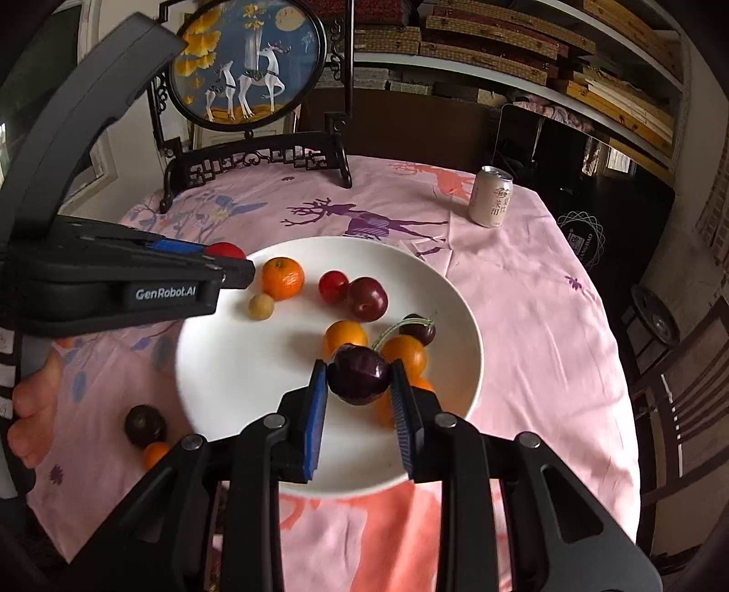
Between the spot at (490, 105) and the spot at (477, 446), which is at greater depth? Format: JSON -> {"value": "spot at (490, 105)"}
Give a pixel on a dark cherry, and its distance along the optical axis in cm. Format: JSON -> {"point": [360, 375], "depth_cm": 11.4}
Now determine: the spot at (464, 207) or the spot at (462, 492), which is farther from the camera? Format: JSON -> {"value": "spot at (464, 207)"}
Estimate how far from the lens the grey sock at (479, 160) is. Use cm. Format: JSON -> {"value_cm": null}
